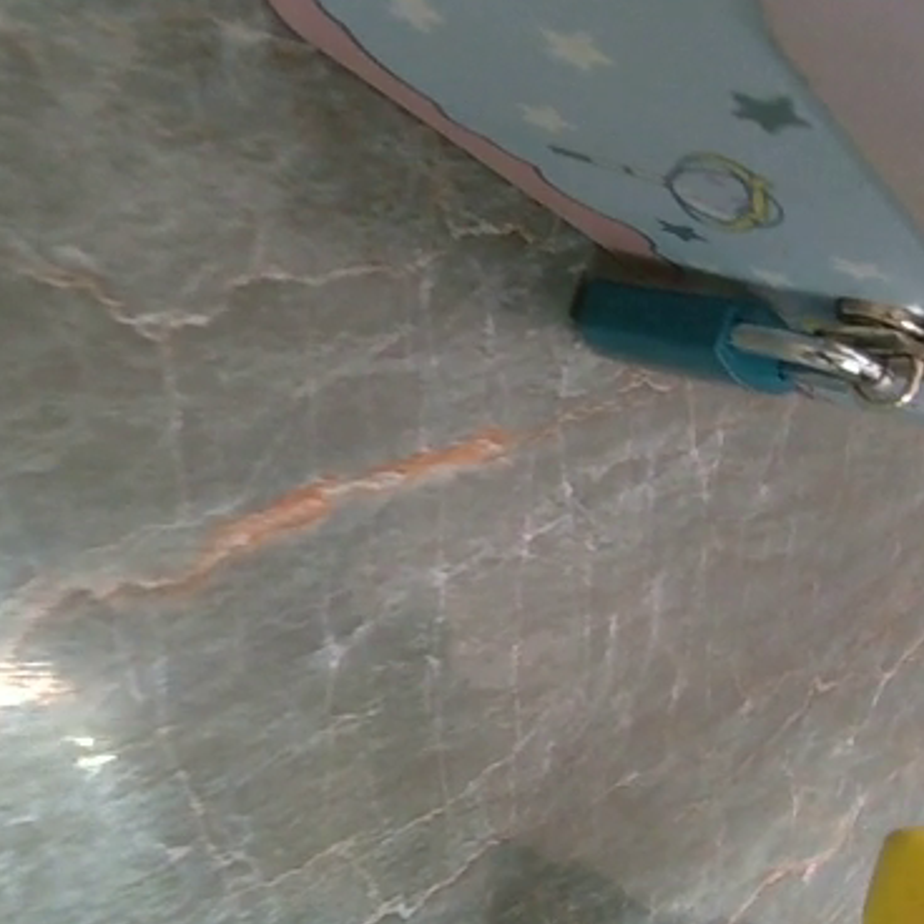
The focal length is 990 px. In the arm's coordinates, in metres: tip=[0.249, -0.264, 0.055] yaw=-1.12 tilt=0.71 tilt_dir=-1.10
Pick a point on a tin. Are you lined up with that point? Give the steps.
Tin: pixel (583, 31)
Spot straight below the gripper: (155, 671)
Error right in the image ≈ 0.025 m
Error up in the image ≈ 0.071 m
Image right, in the arm's axes = (cos(yaw), sin(yaw)) = (cos(-1.12), sin(-1.12)) = (0.436, -0.900)
Image up, in the arm's axes = (-sin(yaw), cos(yaw)) = (0.900, 0.436)
Move = error right · image right + error up · image up = 0.025 · (0.436, -0.900) + 0.071 · (0.900, 0.436) = (0.075, 0.008) m
Target = tip + move = (0.249, -0.264) + (0.075, 0.008) = (0.324, -0.256) m
Distance to move = √(0.075² + 0.008²) = 0.075 m
Lined up (within 0.02 m)? 0.075 ≥ 0.02, so no
